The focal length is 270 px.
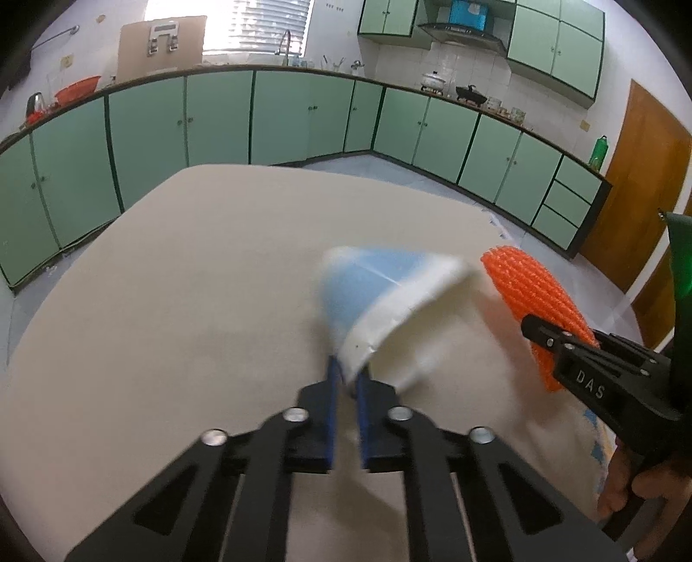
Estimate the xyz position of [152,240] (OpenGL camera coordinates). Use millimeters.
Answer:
(-192, 53, -206)

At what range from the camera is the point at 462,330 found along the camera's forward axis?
0.187 meters

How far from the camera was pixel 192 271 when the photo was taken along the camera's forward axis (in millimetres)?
186

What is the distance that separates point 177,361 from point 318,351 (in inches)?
3.51

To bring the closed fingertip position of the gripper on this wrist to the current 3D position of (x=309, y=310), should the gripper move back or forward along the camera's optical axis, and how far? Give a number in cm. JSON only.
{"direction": "forward", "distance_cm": 4.9}

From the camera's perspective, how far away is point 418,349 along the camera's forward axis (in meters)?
0.140

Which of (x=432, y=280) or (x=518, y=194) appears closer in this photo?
(x=432, y=280)

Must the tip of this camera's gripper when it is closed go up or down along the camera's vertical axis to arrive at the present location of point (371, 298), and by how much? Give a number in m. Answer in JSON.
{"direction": "up", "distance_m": 0.033}

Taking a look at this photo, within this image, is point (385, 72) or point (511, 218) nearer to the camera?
point (511, 218)

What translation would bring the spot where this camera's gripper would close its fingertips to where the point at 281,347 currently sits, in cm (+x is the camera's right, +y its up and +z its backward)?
(-3.9, 0.2, -2.4)

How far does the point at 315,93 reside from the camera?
1.465 metres

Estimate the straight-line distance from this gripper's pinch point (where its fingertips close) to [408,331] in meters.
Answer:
0.038

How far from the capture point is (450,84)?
1767 millimetres

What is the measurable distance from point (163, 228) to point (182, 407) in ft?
0.640

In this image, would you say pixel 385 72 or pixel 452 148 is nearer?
pixel 452 148

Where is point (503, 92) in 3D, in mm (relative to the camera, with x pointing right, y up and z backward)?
(1441, 1854, -1573)

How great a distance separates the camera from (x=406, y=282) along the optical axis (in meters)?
0.117

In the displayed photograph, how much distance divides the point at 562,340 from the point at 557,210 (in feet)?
6.913

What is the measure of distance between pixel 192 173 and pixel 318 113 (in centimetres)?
171.7

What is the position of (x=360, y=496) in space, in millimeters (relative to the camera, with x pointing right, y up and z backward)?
(7, -98, -100)

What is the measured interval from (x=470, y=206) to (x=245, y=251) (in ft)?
1.119

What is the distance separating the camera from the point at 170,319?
151 mm

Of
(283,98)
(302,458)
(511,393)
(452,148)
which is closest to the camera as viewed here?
(302,458)

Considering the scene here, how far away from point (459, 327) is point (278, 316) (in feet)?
0.440

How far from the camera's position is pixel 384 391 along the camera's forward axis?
92mm

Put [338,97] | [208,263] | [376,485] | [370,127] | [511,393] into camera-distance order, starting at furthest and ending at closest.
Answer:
1. [370,127]
2. [338,97]
3. [208,263]
4. [511,393]
5. [376,485]

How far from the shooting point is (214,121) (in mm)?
1113
